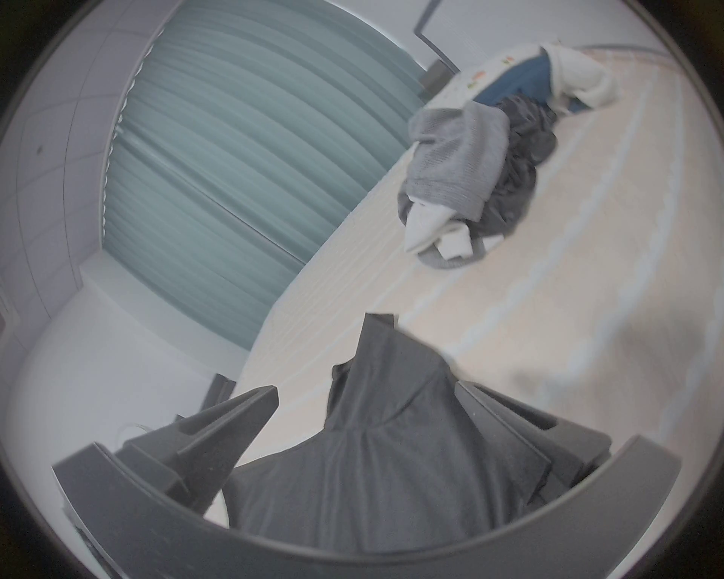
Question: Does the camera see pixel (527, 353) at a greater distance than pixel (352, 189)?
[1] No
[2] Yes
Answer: [1] No

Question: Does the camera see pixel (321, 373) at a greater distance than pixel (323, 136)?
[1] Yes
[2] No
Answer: [2] No

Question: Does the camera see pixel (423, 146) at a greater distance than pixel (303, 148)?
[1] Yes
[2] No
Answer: [2] No

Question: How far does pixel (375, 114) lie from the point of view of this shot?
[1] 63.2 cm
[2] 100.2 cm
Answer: [2] 100.2 cm

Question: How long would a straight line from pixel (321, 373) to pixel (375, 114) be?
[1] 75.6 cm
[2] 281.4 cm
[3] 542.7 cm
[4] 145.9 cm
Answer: [4] 145.9 cm

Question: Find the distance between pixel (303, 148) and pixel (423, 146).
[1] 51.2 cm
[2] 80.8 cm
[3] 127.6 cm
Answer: [3] 127.6 cm

